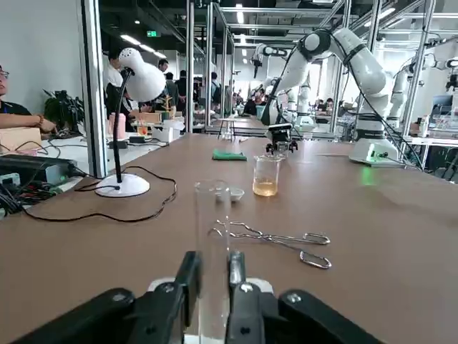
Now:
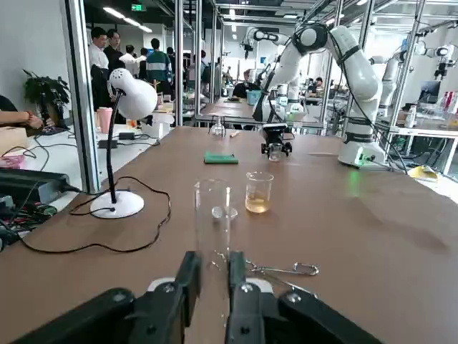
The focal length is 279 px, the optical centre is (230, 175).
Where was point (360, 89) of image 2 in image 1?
[368, 83]
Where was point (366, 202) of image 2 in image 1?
[379, 190]
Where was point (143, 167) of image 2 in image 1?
[151, 160]
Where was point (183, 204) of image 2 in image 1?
[189, 188]
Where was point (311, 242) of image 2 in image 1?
[322, 219]
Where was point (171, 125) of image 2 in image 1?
[181, 132]
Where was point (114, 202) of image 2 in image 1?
[119, 182]
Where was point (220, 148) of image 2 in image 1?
[229, 149]
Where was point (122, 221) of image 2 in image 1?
[127, 199]
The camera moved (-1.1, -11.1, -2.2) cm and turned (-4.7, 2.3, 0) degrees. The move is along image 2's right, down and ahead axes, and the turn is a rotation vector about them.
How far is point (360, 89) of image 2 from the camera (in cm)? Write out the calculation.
In image 1: (368, 83)
Lens distortion: small
With the camera's turn undone = (368, 83) rotated by (4.7, -2.3, 0) degrees = (358, 59)
Parallax in y = 59 - 89 = -30 px
Pixels from centre = 59 - 175 = -116 px
Depth = (focal length * move down - pixels from centre * move ahead) / parallax = (279 * (-11.1) - (-116) * (-2.2)) / (-30) = (-3096.9 - 255.2) / (-30) = -3352.1 / (-30) = 111.7 cm
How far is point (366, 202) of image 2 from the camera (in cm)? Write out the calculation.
In image 1: (379, 190)
Lens distortion: small
With the camera's turn undone = (379, 190) rotated by (4.7, -2.3, 0) degrees = (365, 167)
Parallax in y = 167 - 202 = -35 px
Pixels from centre = 167 - 175 = -8 px
Depth = (focal length * move down - pixels from centre * move ahead) / parallax = (279 * (-11.1) - (-8) * (-2.2)) / (-35) = (-3096.9 - 17.6) / (-35) = -3114.5 / (-35) = 89.0 cm
